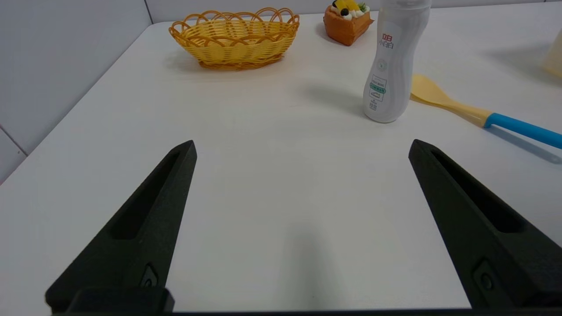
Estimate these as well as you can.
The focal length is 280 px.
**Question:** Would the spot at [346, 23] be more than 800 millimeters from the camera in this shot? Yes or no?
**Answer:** No

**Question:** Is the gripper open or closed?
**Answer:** The gripper is open.

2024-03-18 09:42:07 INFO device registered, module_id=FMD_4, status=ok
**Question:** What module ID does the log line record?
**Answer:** FMD_4

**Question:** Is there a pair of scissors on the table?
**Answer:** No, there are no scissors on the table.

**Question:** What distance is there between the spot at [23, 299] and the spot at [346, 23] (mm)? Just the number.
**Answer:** 471

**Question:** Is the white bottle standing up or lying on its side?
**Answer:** Standing upright

